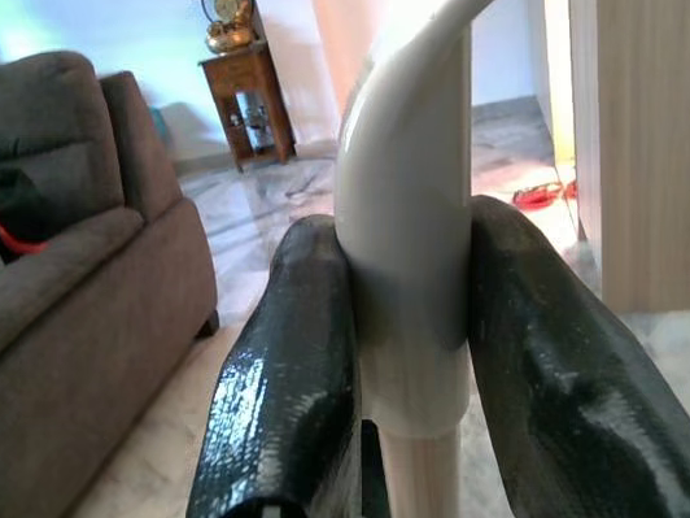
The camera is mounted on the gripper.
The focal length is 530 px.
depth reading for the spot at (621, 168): 109.8 cm
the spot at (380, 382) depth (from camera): 9.6 cm
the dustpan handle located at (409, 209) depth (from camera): 7.4 cm
